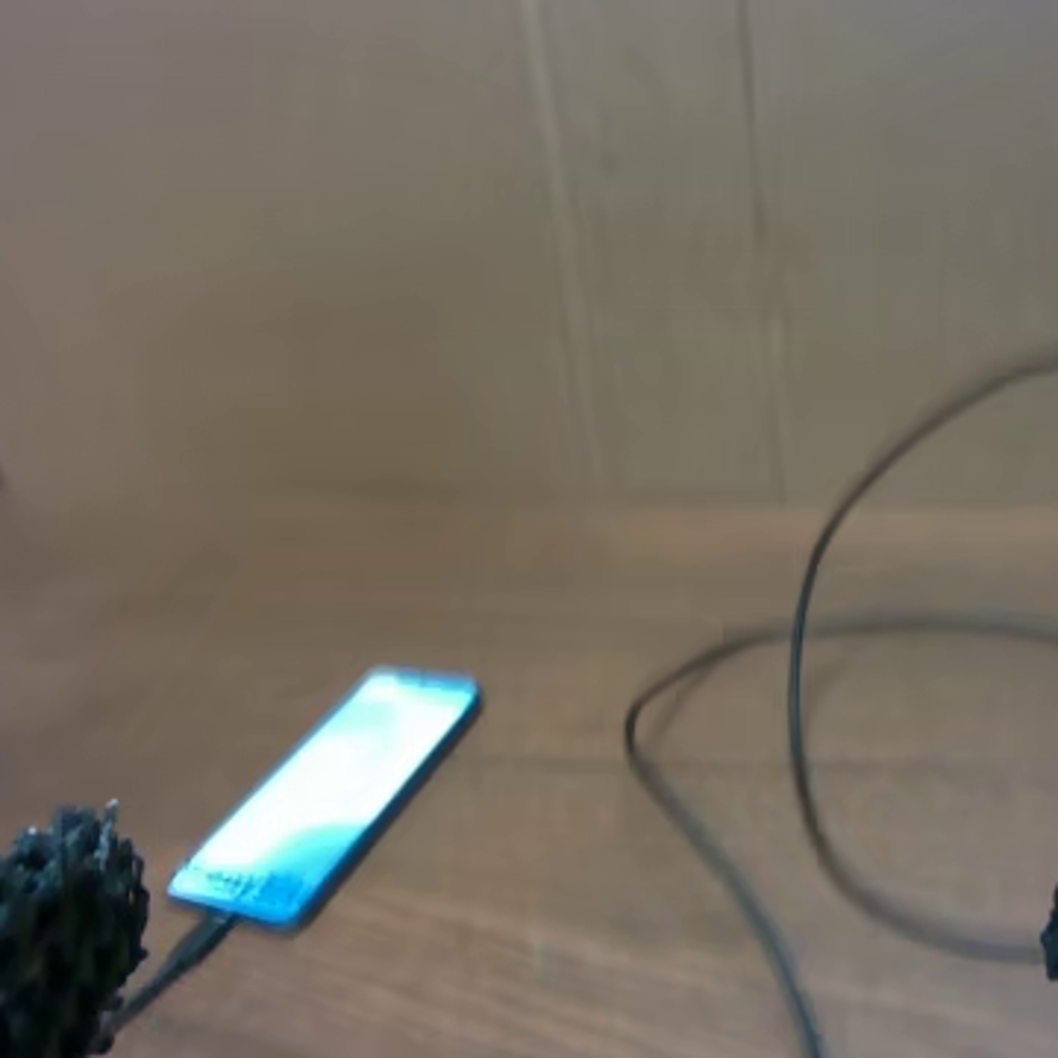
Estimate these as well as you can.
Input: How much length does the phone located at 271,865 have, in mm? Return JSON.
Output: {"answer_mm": 162}
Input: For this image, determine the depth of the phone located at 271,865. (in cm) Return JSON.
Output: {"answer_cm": 40.8}
